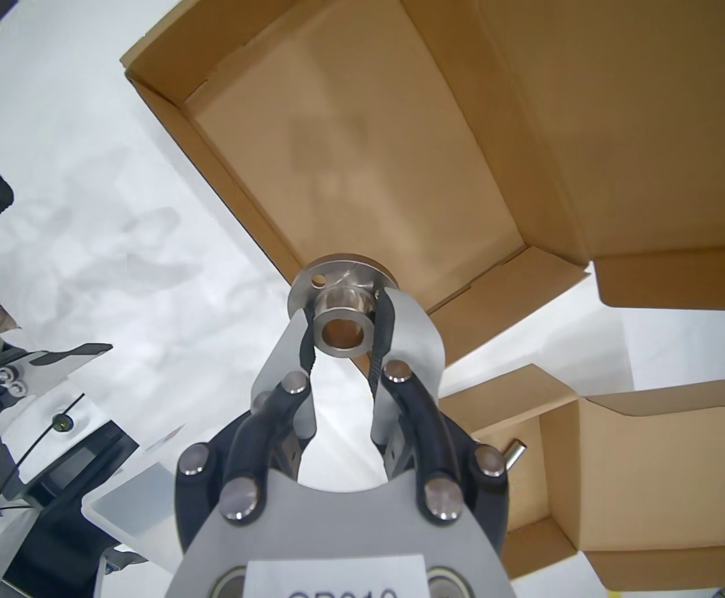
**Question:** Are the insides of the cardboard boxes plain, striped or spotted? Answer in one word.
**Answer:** Plain

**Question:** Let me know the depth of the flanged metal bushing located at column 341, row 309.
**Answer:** 12.0 centimetres

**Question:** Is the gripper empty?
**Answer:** No, it is holding a metal part between its fingers.

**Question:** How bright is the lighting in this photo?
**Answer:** The scene is brightly lit, with the white surface looking almost washed out in places.

